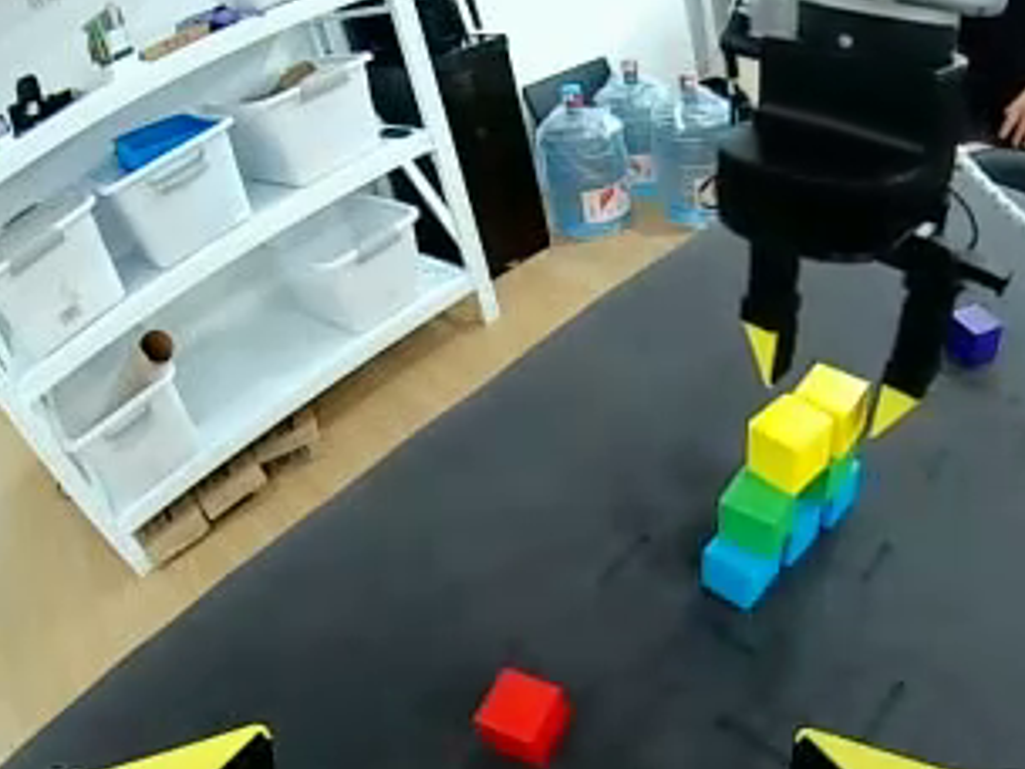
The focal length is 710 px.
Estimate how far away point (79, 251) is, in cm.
110.1
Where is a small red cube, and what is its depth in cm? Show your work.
Position in the image: (520, 720)
Edges: (504, 754), (542, 678)
Size in pixels = √((542 - 504)² + (754 - 678)²) = 85 px
Real size ≈ 3.9 cm
Distance = focal length · real size / size in pixels = 710 · 3.9 / 85 = 32.6 cm
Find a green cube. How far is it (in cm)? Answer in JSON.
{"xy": [753, 507], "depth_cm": 32.1}
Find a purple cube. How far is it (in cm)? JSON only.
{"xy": [972, 345], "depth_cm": 42.2}
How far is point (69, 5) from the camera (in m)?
1.120
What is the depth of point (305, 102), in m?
1.296
